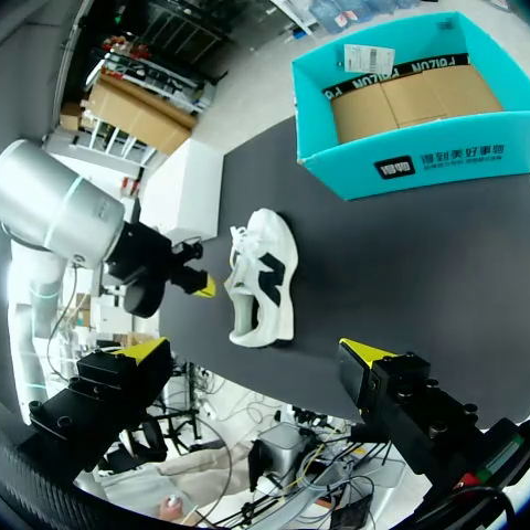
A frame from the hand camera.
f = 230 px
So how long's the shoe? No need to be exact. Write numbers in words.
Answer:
two hundred eighty-five millimetres
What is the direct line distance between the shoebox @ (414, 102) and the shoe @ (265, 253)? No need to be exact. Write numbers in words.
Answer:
four hundred fifty-three millimetres
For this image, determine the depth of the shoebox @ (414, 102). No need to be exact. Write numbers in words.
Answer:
three hundred five millimetres
